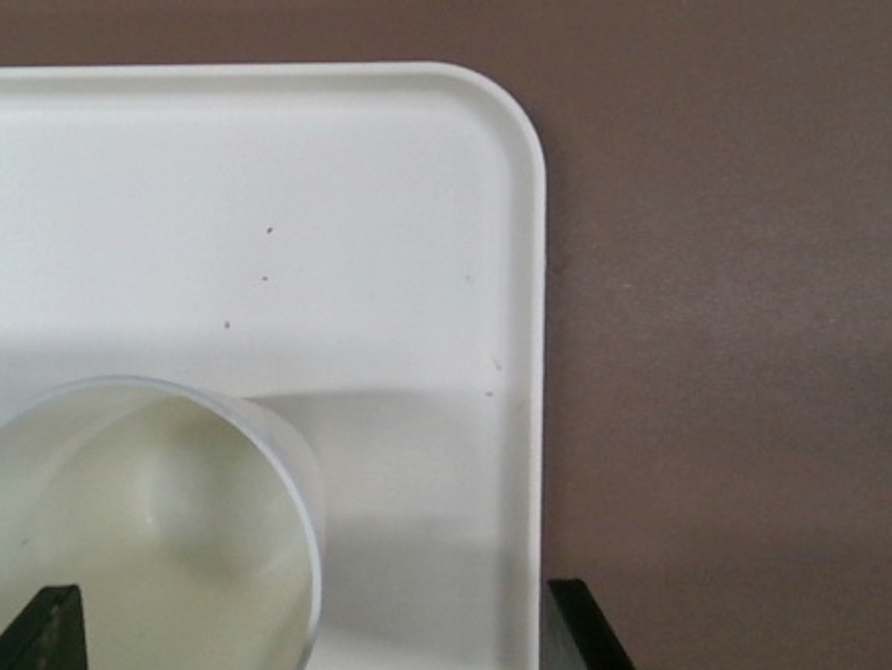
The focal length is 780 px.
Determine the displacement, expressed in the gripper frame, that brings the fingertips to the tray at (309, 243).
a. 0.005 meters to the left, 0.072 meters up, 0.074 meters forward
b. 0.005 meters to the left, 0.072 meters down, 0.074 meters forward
a

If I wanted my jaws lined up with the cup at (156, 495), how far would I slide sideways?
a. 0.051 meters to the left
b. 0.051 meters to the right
a

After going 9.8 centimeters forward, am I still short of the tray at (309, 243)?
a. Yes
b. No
b

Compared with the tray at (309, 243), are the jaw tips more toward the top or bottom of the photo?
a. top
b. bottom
b

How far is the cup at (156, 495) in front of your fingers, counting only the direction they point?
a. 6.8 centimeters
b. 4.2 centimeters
a

